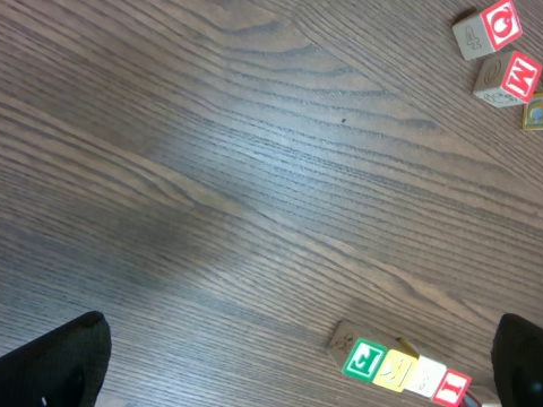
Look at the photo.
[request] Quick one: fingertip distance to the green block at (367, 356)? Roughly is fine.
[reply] 20 centimetres.
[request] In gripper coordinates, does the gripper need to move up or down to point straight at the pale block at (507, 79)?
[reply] Up.
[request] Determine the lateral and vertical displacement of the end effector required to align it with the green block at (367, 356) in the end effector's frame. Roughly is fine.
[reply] 5 centimetres right / 15 centimetres down.
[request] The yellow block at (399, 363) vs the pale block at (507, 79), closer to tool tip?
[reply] The yellow block.
